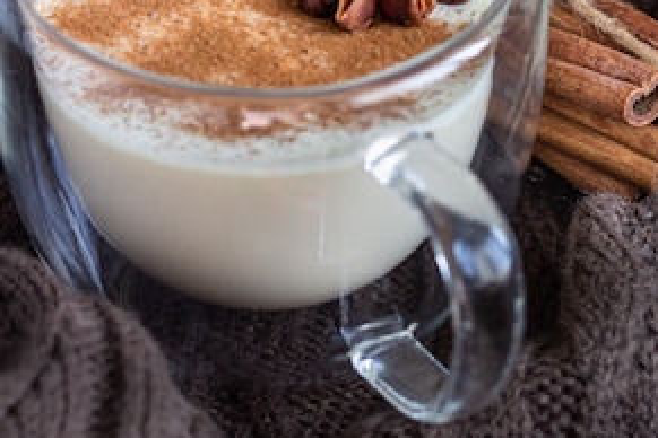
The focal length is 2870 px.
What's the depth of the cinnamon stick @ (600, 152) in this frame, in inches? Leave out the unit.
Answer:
20.3
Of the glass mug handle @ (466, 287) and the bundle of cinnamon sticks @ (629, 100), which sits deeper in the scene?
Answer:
bundle of cinnamon sticks
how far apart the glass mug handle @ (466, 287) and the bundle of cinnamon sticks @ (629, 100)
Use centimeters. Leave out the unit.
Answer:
8.9
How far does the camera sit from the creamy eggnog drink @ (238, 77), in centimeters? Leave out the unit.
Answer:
46.0
